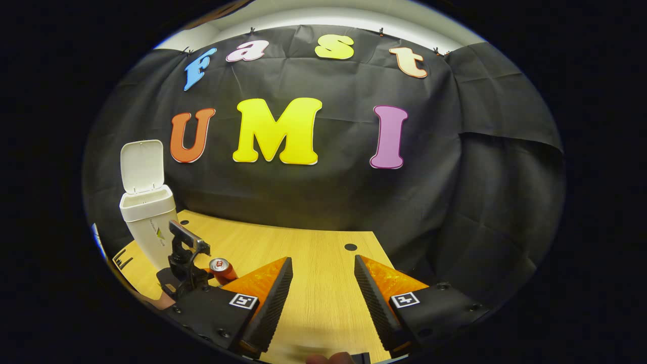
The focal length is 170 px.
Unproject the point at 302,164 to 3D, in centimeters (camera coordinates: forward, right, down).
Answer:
(65.1, -9.4, -10.3)

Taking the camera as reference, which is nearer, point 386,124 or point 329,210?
point 386,124

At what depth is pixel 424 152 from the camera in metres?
0.649

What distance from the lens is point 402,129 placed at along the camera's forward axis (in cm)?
61.7

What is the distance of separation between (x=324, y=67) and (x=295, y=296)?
1.013m

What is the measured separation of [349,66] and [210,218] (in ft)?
3.783

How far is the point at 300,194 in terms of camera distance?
70.1cm

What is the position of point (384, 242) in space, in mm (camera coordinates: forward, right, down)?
(813, 330, 354)

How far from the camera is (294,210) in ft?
2.424

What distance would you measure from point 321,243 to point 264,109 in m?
0.712

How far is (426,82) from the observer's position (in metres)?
0.553

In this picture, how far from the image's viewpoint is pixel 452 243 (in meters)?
0.619

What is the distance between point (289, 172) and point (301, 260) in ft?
1.329

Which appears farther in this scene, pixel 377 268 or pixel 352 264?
pixel 352 264

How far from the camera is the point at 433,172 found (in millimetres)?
678

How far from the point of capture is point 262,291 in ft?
0.269

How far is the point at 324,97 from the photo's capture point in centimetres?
58.3

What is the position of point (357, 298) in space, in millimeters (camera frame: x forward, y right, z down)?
(390, 99, 396)

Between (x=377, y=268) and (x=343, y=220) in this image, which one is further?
(x=343, y=220)

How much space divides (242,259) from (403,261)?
921mm

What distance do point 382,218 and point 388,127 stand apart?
19.40 inches
